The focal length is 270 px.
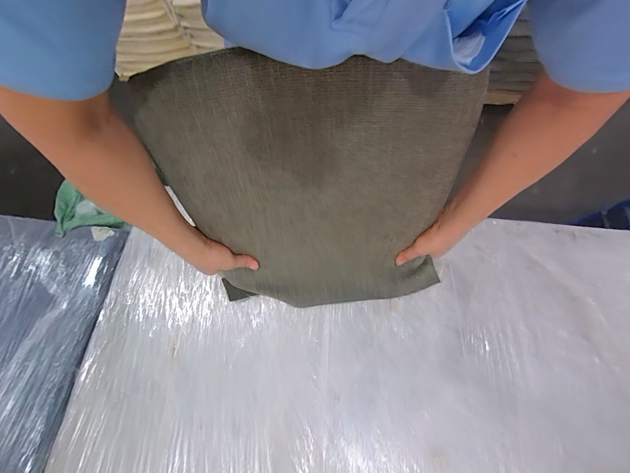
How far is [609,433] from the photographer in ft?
1.52

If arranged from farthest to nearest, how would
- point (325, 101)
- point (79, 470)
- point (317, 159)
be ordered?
point (79, 470) → point (317, 159) → point (325, 101)

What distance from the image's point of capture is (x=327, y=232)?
475 millimetres

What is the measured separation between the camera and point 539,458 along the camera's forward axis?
46.0 centimetres

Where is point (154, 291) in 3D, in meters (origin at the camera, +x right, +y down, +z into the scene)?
(-0.341, 0.116, 0.569)

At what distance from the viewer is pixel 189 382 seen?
50.8cm

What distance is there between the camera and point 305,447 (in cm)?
47.9

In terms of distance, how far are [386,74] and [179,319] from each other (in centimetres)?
55.9

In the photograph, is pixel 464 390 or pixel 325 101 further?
pixel 464 390

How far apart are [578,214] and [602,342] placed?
1.30m

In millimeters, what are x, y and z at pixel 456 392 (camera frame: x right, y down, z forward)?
(266, 292, 503)

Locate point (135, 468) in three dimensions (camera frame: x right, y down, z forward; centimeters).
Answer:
(-31.3, 40.5, 46.8)

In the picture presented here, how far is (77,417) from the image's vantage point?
501mm

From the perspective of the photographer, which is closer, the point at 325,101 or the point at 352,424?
the point at 325,101

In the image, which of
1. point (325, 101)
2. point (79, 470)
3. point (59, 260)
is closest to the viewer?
point (325, 101)

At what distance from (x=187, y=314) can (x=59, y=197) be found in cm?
44.0

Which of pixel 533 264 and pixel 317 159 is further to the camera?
pixel 533 264

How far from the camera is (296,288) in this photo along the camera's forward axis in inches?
21.61

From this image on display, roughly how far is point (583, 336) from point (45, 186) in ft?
7.36

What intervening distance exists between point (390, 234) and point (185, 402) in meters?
0.49

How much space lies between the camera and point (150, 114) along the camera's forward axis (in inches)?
12.06

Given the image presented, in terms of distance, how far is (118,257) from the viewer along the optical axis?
0.60 metres

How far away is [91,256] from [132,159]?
417mm
